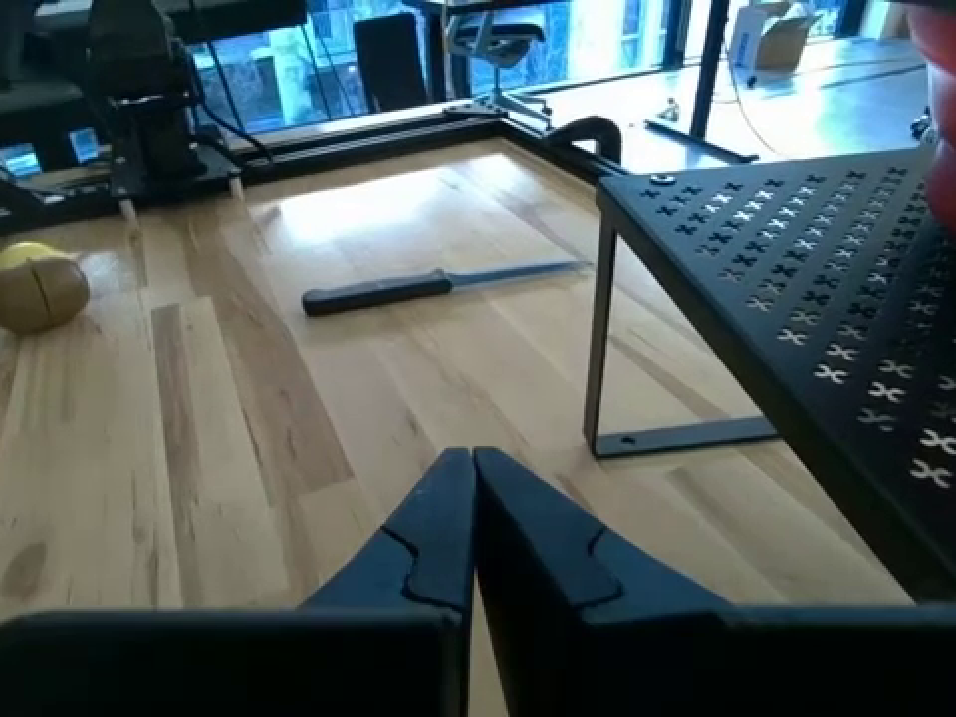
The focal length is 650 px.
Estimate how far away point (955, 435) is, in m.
0.128
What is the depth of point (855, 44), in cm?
466.5
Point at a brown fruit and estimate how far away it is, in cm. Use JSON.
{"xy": [36, 291], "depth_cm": 44.4}
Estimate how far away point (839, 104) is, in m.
3.627
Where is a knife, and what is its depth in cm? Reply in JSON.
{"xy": [377, 291], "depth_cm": 45.6}
